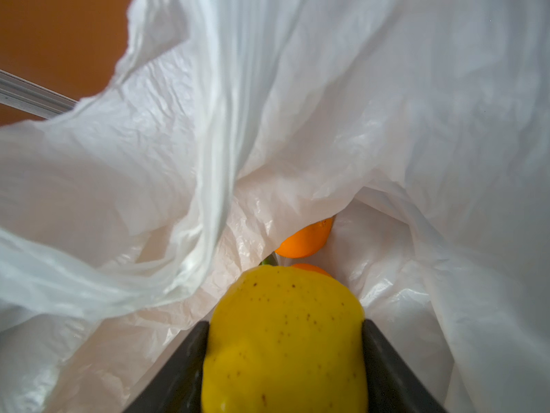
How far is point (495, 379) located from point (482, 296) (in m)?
0.045

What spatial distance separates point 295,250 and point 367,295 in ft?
0.238

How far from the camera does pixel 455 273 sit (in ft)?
0.528

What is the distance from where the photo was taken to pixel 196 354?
8.0cm

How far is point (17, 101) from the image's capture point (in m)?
0.489

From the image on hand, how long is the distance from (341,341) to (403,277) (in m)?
0.131

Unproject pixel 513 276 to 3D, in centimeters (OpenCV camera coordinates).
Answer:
(15.4, 4.2, 14.2)

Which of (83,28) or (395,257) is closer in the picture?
(395,257)

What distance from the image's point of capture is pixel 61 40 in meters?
0.406

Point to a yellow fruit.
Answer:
(282, 357)

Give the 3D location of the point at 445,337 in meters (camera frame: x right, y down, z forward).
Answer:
(0.121, 0.086, 0.160)

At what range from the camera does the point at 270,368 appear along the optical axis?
72 mm

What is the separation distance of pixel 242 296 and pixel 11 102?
2.256 feet

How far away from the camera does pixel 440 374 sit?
0.520 ft

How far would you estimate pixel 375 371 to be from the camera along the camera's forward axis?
76 millimetres

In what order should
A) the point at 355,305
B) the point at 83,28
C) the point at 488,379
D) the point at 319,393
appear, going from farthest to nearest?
the point at 83,28, the point at 488,379, the point at 355,305, the point at 319,393

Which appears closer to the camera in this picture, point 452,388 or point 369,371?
point 369,371

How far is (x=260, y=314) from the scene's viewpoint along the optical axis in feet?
0.269
